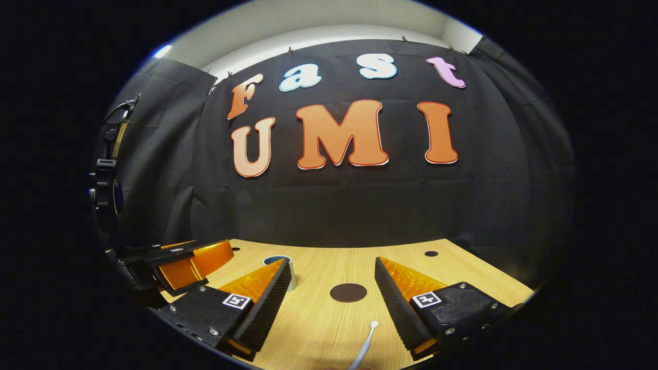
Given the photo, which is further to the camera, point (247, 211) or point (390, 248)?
point (247, 211)

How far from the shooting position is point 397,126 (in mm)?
531

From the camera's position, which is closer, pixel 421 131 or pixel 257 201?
pixel 421 131

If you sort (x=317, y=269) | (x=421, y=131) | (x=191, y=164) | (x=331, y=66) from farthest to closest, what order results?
(x=191, y=164)
(x=331, y=66)
(x=421, y=131)
(x=317, y=269)

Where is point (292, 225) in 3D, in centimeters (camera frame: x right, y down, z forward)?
(-15.6, 17.1, 65.5)

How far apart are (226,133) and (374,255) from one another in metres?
0.959

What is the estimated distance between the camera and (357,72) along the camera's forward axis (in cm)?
56.0

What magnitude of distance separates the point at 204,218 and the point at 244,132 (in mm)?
532

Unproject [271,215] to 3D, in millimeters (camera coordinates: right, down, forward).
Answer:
(-257, 130, 674)

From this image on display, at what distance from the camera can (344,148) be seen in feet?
1.899

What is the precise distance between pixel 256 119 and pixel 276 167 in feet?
1.016

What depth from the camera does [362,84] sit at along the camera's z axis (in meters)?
0.557

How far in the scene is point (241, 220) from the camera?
70.9 cm

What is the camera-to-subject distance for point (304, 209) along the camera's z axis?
638 millimetres

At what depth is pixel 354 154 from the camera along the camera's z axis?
1.880 feet

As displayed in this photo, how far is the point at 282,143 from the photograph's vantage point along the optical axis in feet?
2.101

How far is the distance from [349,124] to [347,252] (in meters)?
0.545

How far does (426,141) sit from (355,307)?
2.039 ft

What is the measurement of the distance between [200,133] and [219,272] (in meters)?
0.875

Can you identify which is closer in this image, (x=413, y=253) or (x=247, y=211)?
(x=413, y=253)

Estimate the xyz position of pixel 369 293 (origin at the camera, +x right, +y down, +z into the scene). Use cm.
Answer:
(9.1, 27.0, 29.7)

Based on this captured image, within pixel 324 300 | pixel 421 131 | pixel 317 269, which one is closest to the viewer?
pixel 324 300

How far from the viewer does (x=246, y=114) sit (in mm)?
688
